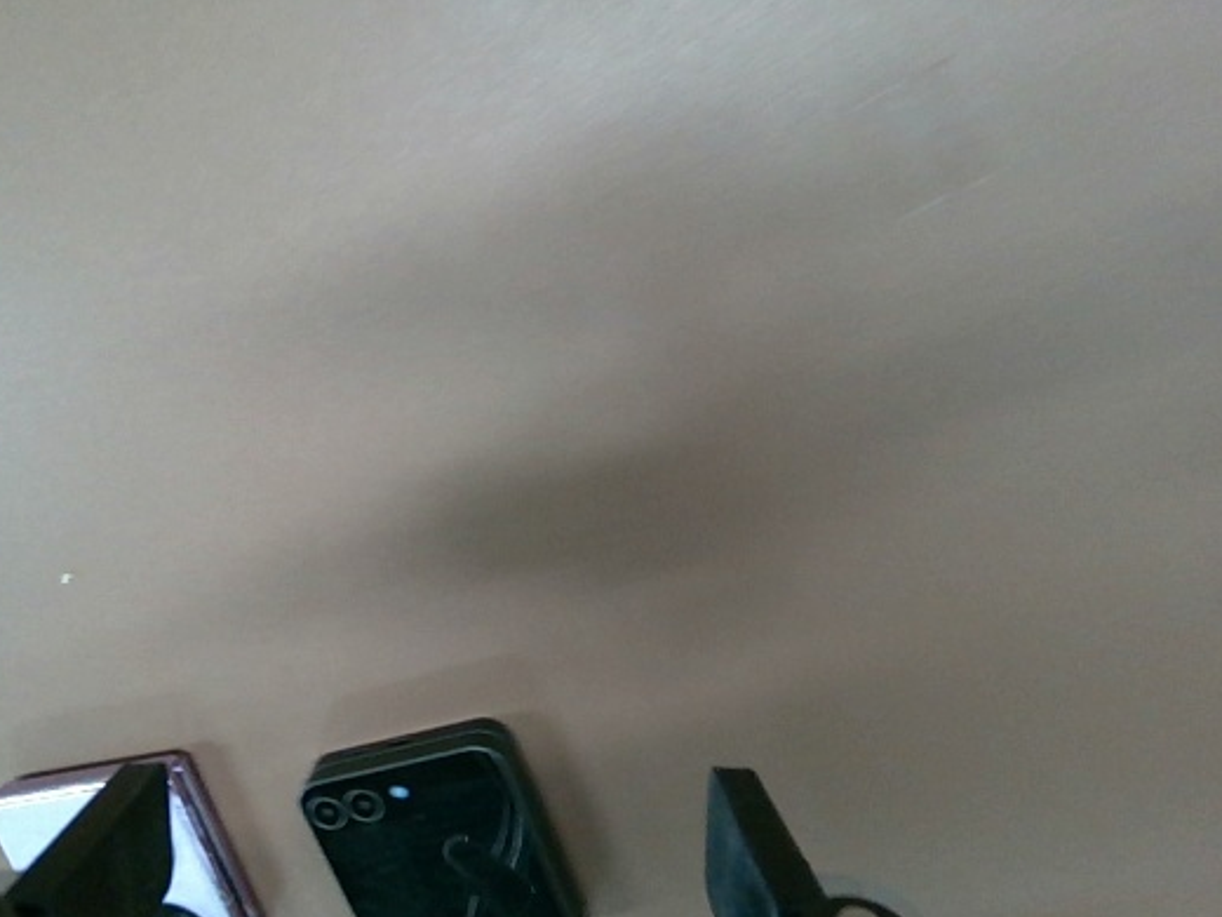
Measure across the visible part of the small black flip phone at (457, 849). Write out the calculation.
True size ≈ 7.5 cm
Opposite edges: (346, 897), (549, 811)
Size in pixels = √((549 − 346)² + (897 − 811)²) = 220 px
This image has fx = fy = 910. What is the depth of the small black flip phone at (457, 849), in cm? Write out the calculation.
Depth = focal length × true size / size in pixels = 910 × 7.5 / 220 = 31.0 cm
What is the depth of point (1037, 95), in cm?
20.9
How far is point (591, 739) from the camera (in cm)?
28.4
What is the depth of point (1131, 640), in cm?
24.7
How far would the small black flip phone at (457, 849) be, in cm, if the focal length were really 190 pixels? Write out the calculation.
Depth = focal length × true size / size in pixels = 190 × 7.5 / 220 = 6.5 cm
